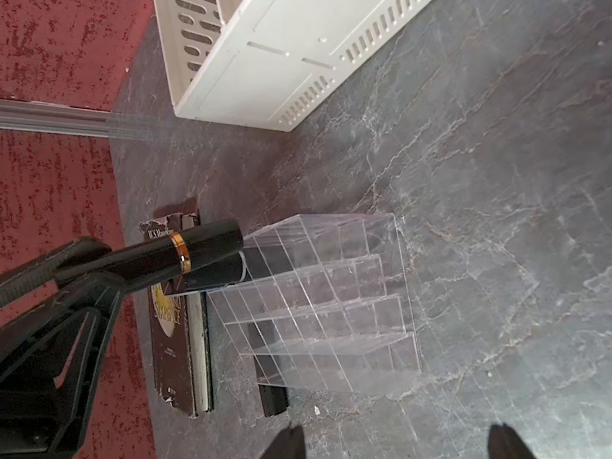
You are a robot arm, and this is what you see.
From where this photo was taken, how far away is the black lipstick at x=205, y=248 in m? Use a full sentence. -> The black lipstick at x=205, y=248 has a depth from the camera of 0.218 m.
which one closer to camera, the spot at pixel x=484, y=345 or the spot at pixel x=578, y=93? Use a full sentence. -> Measured from the camera, the closer of the spot at pixel x=484, y=345 and the spot at pixel x=578, y=93 is the spot at pixel x=578, y=93.
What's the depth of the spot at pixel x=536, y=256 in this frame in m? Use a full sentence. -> The photo places the spot at pixel x=536, y=256 at a depth of 0.171 m.
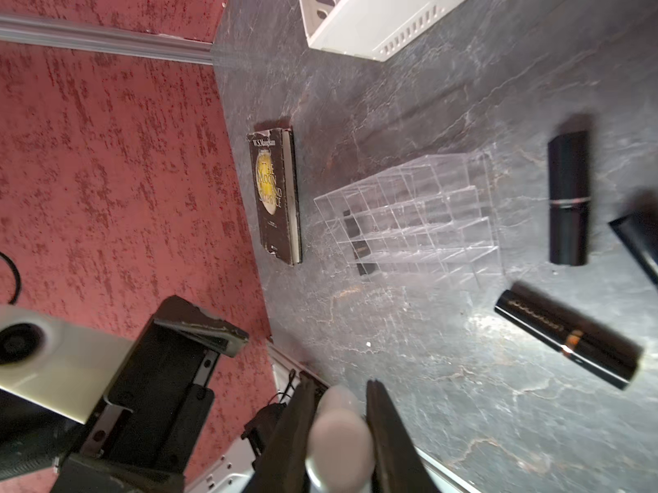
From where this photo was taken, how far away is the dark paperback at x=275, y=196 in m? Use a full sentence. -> The dark paperback at x=275, y=196 has a depth from the camera of 0.493 m.
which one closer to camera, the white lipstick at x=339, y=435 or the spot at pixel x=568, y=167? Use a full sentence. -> Measured from the camera, the closer of the white lipstick at x=339, y=435 and the spot at pixel x=568, y=167 is the white lipstick at x=339, y=435.
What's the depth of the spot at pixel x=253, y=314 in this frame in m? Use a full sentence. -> The photo places the spot at pixel x=253, y=314 at a depth of 0.772 m.
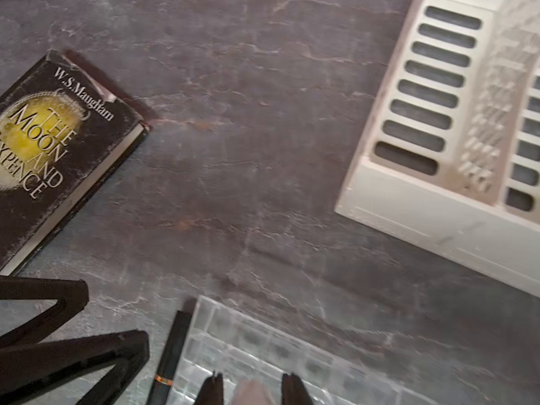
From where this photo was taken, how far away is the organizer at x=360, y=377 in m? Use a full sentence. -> The organizer at x=360, y=377 has a depth from the camera of 0.236 m.
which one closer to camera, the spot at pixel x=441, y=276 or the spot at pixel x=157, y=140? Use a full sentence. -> Measured from the camera, the closer of the spot at pixel x=441, y=276 and the spot at pixel x=157, y=140 is the spot at pixel x=441, y=276.
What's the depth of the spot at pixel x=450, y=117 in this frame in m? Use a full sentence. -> The photo places the spot at pixel x=450, y=117 at a depth of 0.306 m.
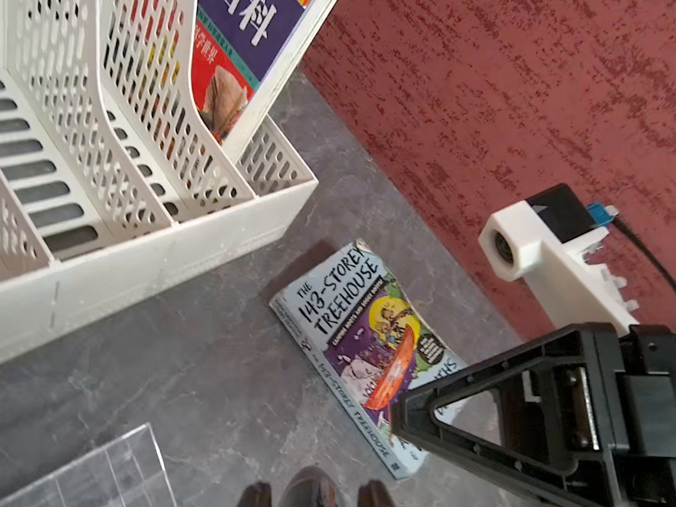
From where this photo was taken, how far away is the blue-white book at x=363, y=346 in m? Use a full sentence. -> The blue-white book at x=363, y=346 has a depth from the camera of 0.418 m.
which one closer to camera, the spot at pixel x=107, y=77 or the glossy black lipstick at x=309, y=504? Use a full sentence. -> Measured from the camera, the closer of the spot at pixel x=107, y=77 and the glossy black lipstick at x=309, y=504 is the glossy black lipstick at x=309, y=504.
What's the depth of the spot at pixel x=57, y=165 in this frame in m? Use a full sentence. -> The photo places the spot at pixel x=57, y=165 at a depth of 0.361 m.
